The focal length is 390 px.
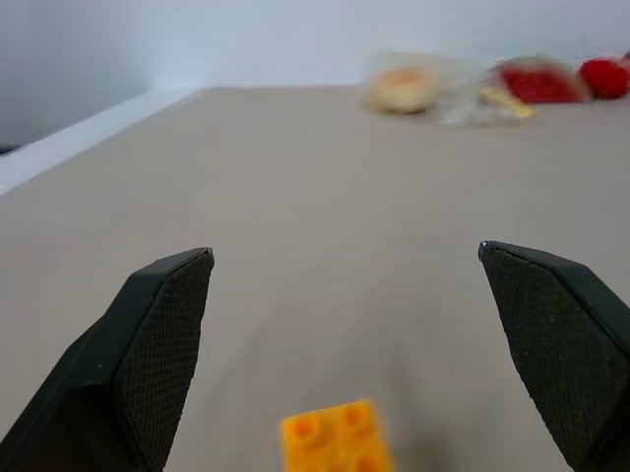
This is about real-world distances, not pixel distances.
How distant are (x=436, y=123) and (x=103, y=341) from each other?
1.597 ft

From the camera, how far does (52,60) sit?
0.804m

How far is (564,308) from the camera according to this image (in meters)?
0.071

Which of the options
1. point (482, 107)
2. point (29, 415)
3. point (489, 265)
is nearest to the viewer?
point (29, 415)

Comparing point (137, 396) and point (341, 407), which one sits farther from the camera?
point (341, 407)

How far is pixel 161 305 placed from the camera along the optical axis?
7.0 centimetres

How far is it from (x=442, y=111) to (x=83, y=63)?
0.740 m

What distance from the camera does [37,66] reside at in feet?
2.662

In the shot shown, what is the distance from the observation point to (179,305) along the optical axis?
0.256 ft

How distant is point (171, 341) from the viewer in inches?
2.89

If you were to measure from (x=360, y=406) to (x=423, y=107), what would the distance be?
18.98 inches

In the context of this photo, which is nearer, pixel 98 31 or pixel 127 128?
pixel 127 128

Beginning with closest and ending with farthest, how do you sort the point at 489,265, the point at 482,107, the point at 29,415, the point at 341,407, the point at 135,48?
the point at 29,415 < the point at 489,265 < the point at 341,407 < the point at 482,107 < the point at 135,48

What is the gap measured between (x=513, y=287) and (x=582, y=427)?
31mm

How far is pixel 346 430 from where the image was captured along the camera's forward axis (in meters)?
0.128

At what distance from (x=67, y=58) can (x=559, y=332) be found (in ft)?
3.285

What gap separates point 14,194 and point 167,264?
410mm

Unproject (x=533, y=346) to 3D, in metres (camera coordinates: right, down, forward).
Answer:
(0.045, 0.023, 0.080)

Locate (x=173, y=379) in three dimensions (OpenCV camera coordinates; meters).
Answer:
(-0.027, 0.027, 0.074)

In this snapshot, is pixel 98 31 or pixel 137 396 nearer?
pixel 137 396

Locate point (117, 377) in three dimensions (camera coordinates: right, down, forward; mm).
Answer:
(-29, 21, 56)

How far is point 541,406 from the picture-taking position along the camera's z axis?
0.076 metres

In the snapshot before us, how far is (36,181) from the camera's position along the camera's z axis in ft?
1.362
